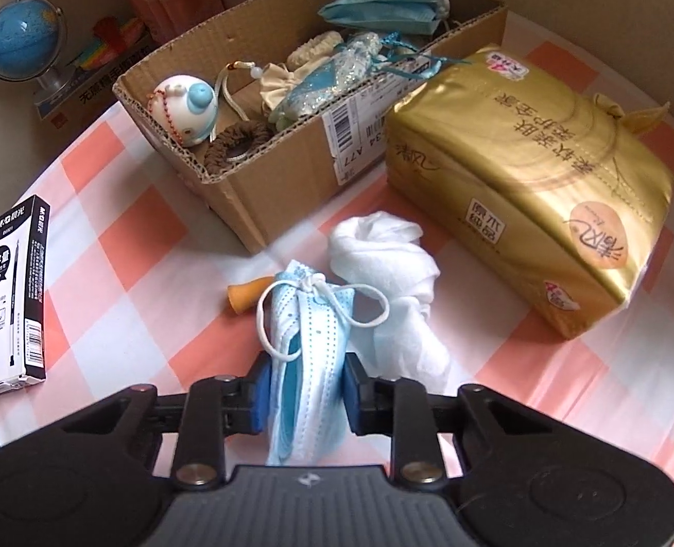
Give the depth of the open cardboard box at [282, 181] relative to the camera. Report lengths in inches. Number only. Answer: 6.7
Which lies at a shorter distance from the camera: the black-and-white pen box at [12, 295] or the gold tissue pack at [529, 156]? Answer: gold tissue pack
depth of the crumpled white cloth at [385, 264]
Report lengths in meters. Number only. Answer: 0.160
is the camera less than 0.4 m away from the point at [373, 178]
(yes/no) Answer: yes
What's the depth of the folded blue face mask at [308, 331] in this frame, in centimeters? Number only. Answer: 13.8
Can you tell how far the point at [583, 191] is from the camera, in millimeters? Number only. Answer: 133
